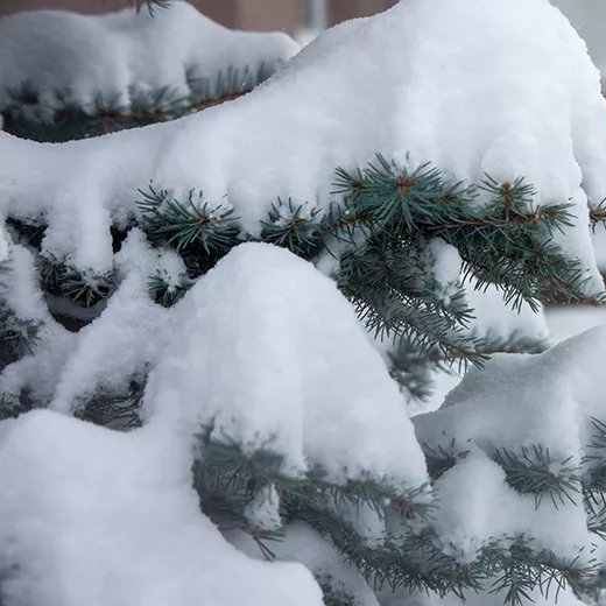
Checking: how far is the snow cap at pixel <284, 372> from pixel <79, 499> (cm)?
16.4
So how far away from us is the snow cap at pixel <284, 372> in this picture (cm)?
103.2
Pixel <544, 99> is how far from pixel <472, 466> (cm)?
29.8
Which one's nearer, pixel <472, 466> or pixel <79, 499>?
pixel <79, 499>
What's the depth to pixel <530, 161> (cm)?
109.1
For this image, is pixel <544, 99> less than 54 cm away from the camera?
Nope
